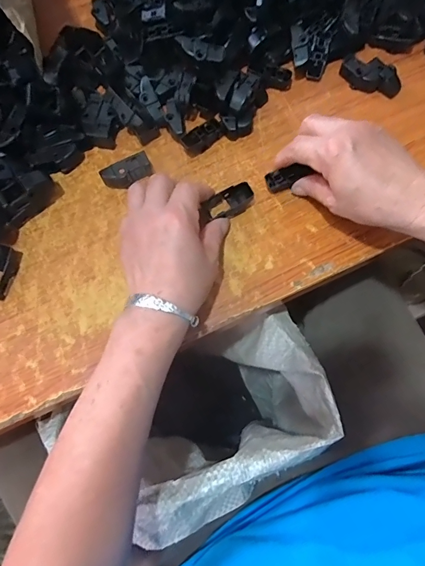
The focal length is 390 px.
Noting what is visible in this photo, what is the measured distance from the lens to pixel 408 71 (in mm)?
428

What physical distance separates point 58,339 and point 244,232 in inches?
7.84

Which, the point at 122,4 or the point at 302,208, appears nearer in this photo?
the point at 302,208

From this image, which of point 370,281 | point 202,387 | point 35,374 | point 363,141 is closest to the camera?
point 363,141

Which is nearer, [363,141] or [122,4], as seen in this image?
[363,141]

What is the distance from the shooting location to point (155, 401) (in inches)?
11.37

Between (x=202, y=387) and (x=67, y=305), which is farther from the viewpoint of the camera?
(x=202, y=387)

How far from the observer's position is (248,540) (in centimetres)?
31.6

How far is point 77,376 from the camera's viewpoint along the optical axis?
0.348 m

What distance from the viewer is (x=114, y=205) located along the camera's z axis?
0.395m

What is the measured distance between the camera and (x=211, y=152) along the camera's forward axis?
40.9cm

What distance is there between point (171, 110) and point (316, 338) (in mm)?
290

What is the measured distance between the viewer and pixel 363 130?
31.0 cm

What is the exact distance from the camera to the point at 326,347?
436 mm

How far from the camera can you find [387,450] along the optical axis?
0.392 metres

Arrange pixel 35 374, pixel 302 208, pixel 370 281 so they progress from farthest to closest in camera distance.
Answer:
pixel 370 281, pixel 302 208, pixel 35 374

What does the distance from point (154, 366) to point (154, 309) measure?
4.3cm

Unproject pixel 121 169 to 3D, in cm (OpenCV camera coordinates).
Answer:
(-8.8, -11.0, 38.2)

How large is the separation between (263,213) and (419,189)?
0.139 metres

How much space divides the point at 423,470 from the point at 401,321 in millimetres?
159

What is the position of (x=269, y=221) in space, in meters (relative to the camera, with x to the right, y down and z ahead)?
(0.056, -0.060, 0.385)

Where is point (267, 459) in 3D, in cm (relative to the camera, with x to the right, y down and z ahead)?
(4.7, 15.4, 34.1)

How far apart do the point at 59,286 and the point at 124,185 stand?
0.117m
